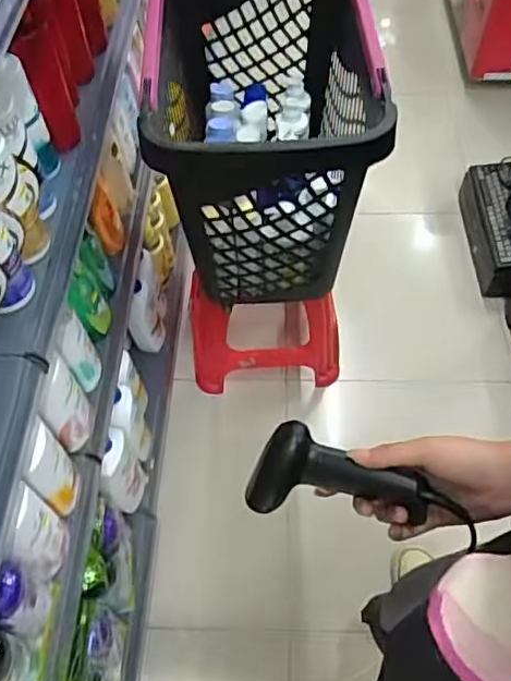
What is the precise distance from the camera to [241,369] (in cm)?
156.8

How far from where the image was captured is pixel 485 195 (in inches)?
73.24

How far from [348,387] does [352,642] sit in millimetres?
596

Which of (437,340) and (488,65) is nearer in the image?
(437,340)

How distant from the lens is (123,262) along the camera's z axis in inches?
51.29

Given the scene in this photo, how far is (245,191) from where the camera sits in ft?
3.138

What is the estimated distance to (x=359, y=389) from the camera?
1.669 metres

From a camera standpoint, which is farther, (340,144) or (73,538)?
(73,538)

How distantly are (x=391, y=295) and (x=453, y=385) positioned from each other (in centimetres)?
29.1

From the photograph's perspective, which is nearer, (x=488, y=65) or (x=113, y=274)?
(x=113, y=274)

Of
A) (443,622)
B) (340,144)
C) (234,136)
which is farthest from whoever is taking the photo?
(234,136)

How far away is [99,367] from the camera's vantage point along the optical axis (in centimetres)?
117.0

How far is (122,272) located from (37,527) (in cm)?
56.3

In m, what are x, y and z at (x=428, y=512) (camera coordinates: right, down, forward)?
(0.148, 0.147, 0.555)

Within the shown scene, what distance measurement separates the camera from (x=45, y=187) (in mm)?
917

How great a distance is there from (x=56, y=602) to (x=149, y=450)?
1.487 feet

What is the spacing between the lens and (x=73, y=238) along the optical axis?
1.051 metres

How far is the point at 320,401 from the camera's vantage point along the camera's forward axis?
1.672 meters

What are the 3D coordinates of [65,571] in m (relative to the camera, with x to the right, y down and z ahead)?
(-0.292, 0.355, 0.996)

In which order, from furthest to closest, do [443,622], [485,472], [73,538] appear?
[73,538] > [485,472] > [443,622]

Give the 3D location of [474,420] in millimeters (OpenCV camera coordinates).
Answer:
(591, 213, 1738)

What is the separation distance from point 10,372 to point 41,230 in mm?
212

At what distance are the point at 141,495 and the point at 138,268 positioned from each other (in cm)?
48.5
